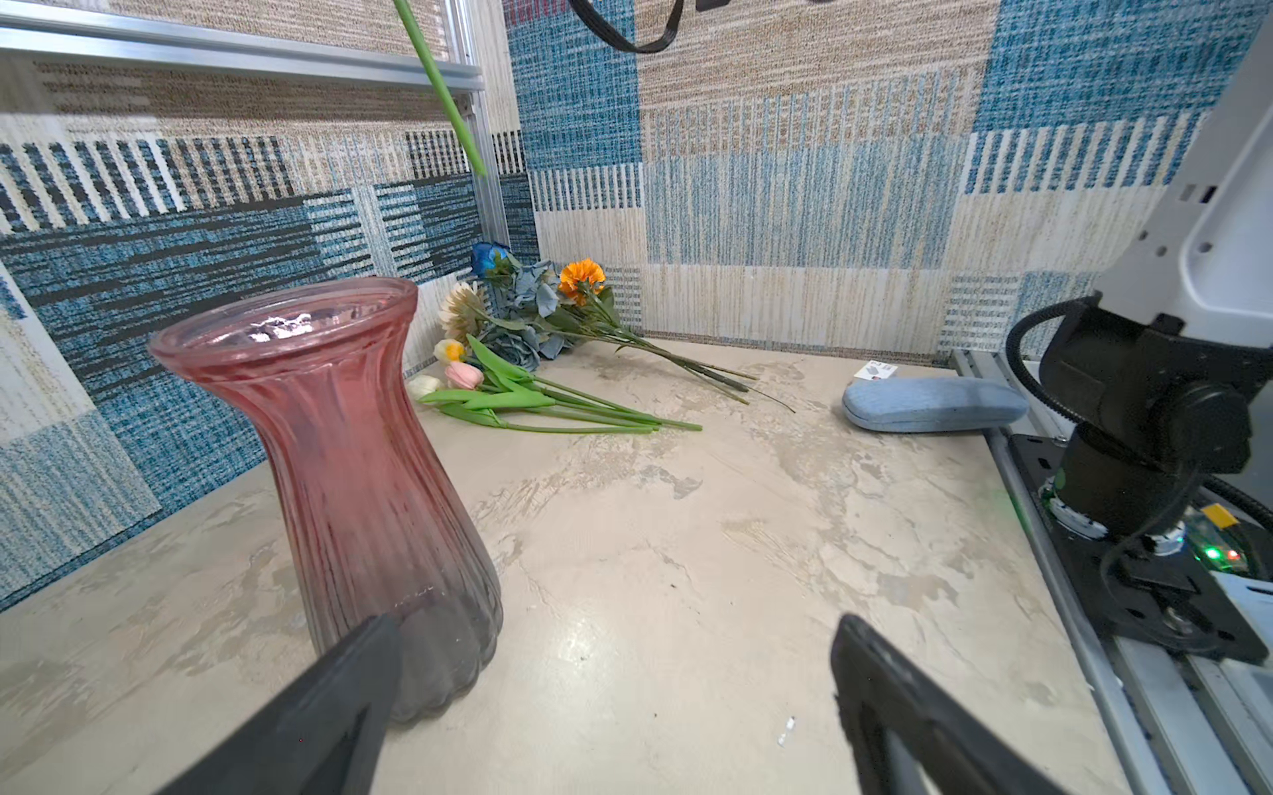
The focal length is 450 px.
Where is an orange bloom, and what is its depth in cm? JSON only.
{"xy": [585, 271], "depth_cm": 66.0}
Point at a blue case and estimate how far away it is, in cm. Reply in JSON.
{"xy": [895, 404], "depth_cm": 43.6}
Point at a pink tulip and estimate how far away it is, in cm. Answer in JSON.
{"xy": [461, 373], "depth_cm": 55.4}
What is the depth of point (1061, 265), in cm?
51.0
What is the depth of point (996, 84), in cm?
47.2
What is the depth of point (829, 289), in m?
0.629
